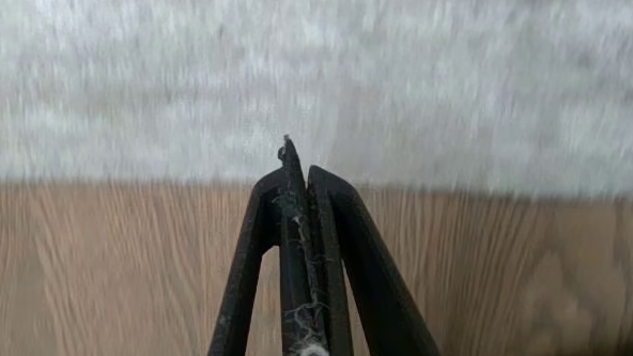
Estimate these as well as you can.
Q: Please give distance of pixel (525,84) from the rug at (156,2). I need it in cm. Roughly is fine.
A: 26
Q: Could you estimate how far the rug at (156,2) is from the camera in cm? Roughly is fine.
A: 47
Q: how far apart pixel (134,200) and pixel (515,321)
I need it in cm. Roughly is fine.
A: 33
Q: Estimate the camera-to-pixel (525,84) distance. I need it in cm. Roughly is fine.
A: 50
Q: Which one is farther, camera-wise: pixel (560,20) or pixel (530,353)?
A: pixel (530,353)
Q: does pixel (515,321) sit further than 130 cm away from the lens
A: nope
